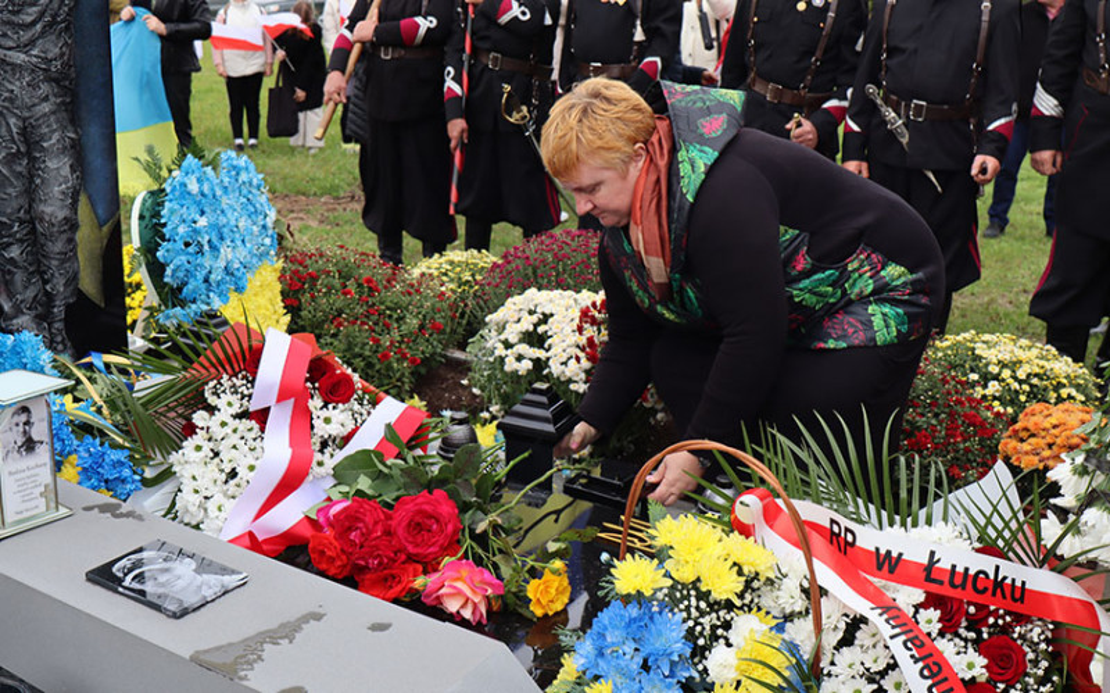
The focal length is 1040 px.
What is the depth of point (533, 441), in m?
2.777
